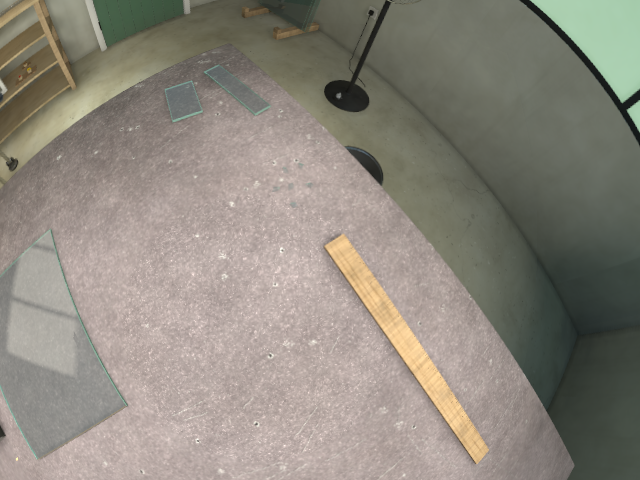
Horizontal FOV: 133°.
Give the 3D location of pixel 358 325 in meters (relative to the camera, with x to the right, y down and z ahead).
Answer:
(0.066, 0.147, 0.457)

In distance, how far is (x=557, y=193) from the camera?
4.346ft

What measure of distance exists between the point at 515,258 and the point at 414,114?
50.88 inches

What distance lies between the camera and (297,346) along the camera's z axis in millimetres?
424

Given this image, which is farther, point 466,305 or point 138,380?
point 466,305

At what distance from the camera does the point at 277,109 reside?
565mm

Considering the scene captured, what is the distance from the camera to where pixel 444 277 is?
1.723 feet

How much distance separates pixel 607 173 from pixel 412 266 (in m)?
1.620

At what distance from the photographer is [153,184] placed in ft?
1.479

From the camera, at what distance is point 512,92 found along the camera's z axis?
3.972ft

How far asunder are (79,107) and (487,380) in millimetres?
2536

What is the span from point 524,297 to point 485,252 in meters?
0.496

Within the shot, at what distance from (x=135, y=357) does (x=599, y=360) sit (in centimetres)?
272.1

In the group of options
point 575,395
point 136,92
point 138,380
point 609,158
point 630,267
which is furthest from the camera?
point 575,395

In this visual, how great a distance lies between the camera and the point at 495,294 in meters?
1.505

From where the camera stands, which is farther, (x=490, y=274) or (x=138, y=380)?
(x=490, y=274)

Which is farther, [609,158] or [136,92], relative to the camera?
[609,158]

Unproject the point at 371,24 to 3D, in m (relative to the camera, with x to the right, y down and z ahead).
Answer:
(0.384, -1.608, 1.604)

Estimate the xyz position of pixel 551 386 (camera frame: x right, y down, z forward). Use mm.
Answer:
(1805, 1142, 1401)

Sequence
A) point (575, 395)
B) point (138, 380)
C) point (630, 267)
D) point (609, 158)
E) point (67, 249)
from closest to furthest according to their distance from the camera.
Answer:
point (138, 380) < point (67, 249) < point (609, 158) < point (630, 267) < point (575, 395)

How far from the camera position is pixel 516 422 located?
1.492ft

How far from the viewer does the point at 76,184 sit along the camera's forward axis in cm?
40.9

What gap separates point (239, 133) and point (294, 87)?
1.388 m
